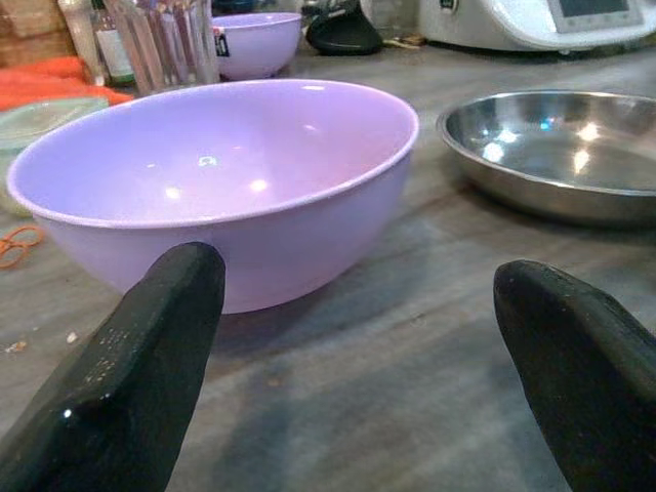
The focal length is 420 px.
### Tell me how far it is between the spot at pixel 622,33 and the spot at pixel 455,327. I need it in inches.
approx. 20.3 inches

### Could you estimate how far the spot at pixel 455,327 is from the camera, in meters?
approx. 0.144 meters

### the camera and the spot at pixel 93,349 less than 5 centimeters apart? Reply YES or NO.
NO

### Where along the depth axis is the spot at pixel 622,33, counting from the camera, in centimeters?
approx. 47.4 centimeters

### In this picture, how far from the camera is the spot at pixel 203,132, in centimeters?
approx. 20.9 centimeters

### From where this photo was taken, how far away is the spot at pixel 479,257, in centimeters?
approx. 17.5 centimeters

